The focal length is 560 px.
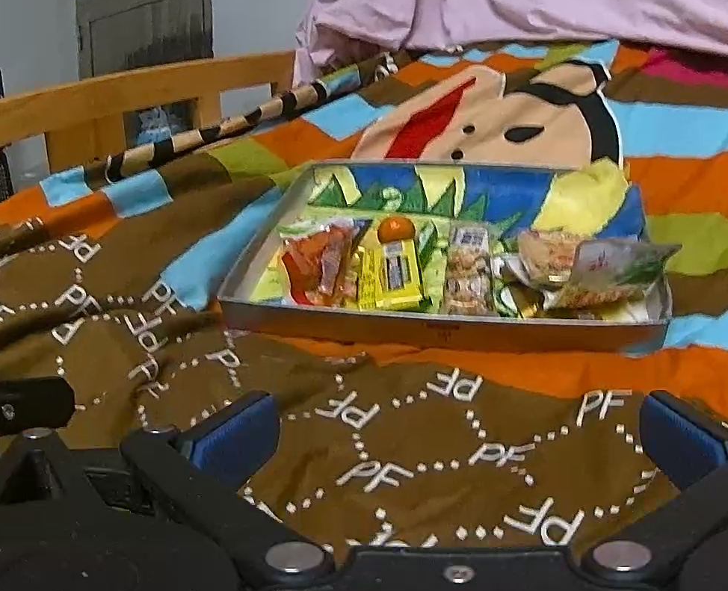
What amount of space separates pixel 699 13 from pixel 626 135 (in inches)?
9.03

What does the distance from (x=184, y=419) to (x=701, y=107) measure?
618 mm

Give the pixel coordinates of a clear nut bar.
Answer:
(470, 273)

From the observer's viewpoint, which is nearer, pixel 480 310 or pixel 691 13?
pixel 480 310

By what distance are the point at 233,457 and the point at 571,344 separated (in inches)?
12.65

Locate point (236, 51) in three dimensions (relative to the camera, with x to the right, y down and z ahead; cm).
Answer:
(-39.5, -70.1, 150.2)

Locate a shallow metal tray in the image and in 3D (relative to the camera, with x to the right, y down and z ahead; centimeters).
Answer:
(439, 333), at (5.4, 2.8, 40.0)

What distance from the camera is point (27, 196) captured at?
0.547m

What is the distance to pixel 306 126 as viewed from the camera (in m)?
0.698

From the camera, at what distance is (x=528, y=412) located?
0.332m

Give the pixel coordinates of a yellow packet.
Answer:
[390,273]

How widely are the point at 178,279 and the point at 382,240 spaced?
0.599ft

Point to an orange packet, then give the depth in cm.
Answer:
(323, 262), 46.4 cm

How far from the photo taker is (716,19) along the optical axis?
0.548 meters

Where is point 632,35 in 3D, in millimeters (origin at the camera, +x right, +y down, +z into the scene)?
(357, -357, 640)

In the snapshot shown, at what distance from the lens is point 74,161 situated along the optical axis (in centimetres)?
65.8

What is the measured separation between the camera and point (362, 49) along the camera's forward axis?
0.934 meters

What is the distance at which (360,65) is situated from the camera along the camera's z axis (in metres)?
0.863

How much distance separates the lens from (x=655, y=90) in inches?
22.91

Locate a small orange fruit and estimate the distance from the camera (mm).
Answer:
[395, 229], 493 mm

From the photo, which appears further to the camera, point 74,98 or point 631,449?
point 74,98

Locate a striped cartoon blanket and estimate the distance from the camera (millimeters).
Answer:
(700, 180), 491 millimeters

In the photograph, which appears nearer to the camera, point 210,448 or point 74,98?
point 210,448
